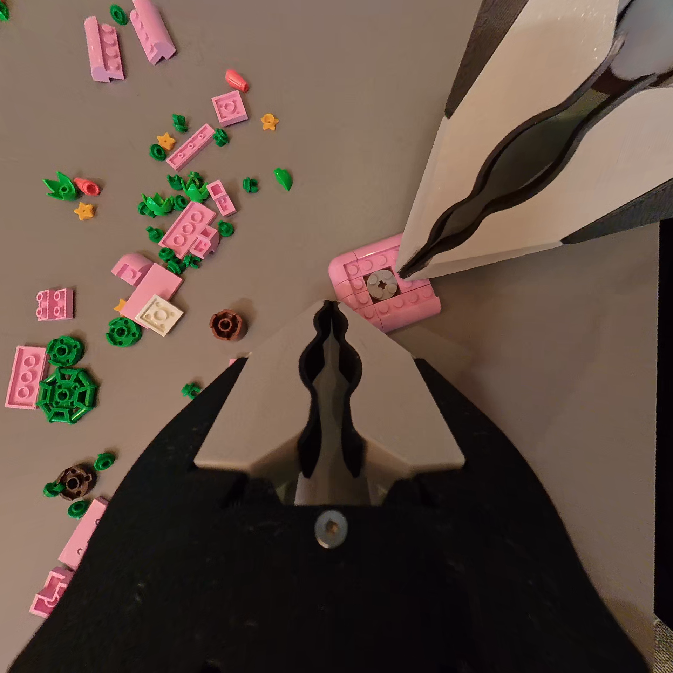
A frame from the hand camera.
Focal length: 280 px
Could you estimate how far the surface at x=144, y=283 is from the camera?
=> about 149 mm
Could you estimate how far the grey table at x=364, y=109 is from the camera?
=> about 166 mm
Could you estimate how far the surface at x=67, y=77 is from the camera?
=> about 168 mm
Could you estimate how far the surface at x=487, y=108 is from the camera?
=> about 87 mm
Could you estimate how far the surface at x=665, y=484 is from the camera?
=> about 148 mm
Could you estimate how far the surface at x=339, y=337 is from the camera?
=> about 131 mm
